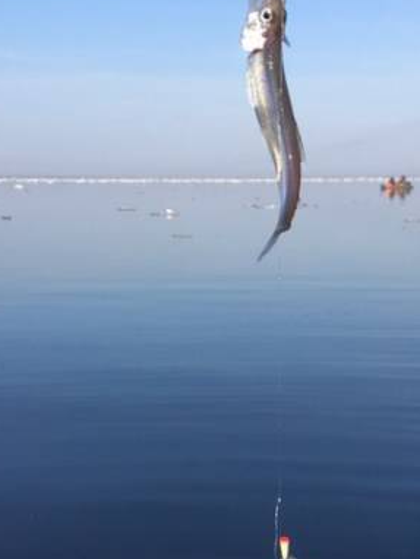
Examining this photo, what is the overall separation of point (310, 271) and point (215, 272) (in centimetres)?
255

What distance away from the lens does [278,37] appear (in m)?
4.53

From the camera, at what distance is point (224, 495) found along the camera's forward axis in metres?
7.97

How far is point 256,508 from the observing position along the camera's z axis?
764cm

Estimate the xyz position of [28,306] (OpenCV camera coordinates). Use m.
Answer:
(-3.54, 0.55, 18.73)

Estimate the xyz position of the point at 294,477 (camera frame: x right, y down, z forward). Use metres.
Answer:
(0.77, 1.79, 8.40)

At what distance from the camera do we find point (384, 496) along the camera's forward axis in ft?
25.8

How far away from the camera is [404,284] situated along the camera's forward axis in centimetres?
2180

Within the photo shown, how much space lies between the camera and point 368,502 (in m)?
7.75

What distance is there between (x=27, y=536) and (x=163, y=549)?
3.57ft

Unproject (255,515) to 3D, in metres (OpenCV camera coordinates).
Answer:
(0.37, 1.91, 7.51)

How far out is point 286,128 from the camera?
4559mm

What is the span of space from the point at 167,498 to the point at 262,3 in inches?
184

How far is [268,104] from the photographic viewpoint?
4.52m

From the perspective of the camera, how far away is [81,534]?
7.19 m
